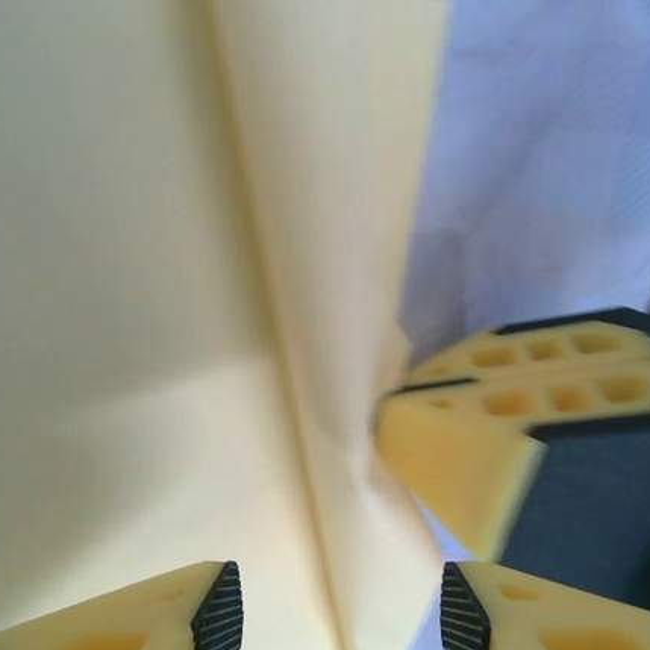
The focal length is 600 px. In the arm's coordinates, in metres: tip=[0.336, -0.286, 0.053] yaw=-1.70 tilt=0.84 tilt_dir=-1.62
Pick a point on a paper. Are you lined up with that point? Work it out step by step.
Paper: at (153, 288)
Going straight down, the gripper lands at: (207, 505)
Gap right in the picture ≈ -0.006 m
Gap up in the picture ≈ 0.045 m
Picture right, in the arm's axes = (cos(yaw), sin(yaw)) = (cos(-1.70), sin(-1.70)) = (-0.129, -0.992)
Picture up, in the arm's axes = (-sin(yaw), cos(yaw)) = (0.992, -0.129)
Move = gap right * picture right + gap up * picture up = -0.006 * (-0.129, -0.992) + 0.045 * (0.992, -0.129) = (0.045, 0.000) m
Goal = tip + move = (0.336, -0.286) + (0.045, 0.000) = (0.381, -0.286) m
Length of the move = sqrt(0.045^2 + 0.000^2) = 0.045 m
Lined up (within 0.02 m)? 0.045 >= 0.02, so no
